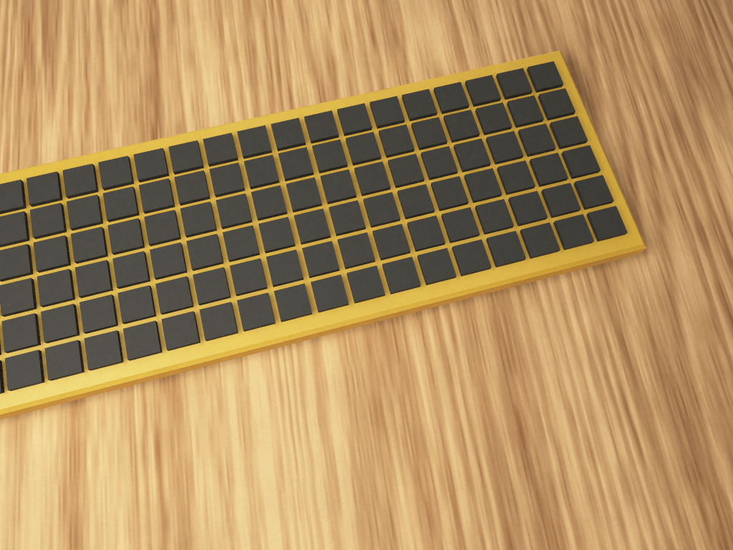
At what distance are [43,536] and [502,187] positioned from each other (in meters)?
0.29

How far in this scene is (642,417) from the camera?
1.008 feet

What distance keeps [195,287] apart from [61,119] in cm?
14.0

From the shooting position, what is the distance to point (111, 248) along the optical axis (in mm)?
312

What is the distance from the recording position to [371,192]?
326 millimetres

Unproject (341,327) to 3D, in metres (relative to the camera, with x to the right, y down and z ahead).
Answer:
(-0.013, 0.027, 0.309)

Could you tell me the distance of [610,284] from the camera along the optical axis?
1.079 ft

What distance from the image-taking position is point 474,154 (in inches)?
13.11

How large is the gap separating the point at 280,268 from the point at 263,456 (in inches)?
3.69

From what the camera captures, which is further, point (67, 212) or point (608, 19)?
point (608, 19)

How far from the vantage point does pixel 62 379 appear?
0.29 metres

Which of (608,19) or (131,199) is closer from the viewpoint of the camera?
(131,199)

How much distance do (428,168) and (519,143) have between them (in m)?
0.06

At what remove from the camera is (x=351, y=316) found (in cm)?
30.6

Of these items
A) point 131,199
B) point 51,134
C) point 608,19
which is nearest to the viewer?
point 131,199

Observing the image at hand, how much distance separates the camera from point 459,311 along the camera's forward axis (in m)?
0.32

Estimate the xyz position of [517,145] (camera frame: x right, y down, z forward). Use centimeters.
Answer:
(8.4, -7.1, 33.5)

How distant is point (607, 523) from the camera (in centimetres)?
29.1

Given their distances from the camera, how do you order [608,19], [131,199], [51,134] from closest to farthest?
[131,199] → [51,134] → [608,19]

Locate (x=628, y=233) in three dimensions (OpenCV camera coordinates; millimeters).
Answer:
(140, -22, 323)

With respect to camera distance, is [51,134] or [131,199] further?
[51,134]

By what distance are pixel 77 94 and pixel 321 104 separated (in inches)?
5.80

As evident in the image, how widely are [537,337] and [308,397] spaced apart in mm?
124
